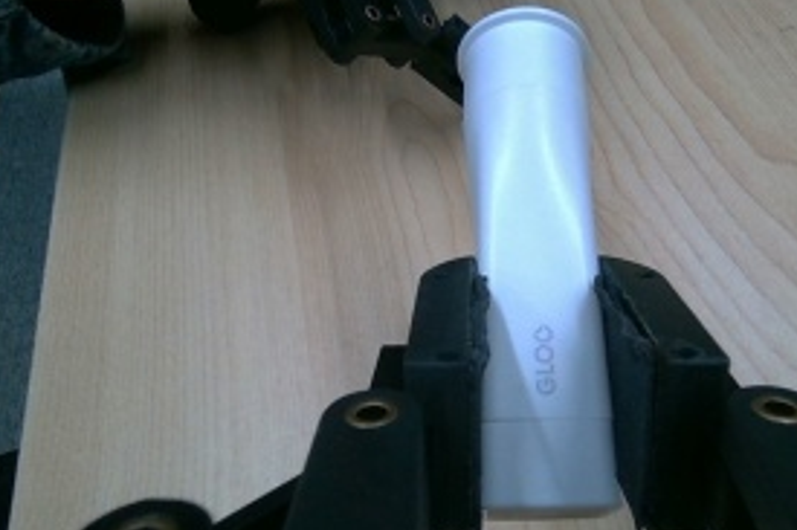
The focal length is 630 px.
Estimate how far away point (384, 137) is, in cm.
23.1
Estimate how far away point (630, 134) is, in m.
0.228
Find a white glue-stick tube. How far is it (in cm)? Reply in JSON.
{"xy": [549, 461], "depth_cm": 8.0}
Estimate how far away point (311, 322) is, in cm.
19.0
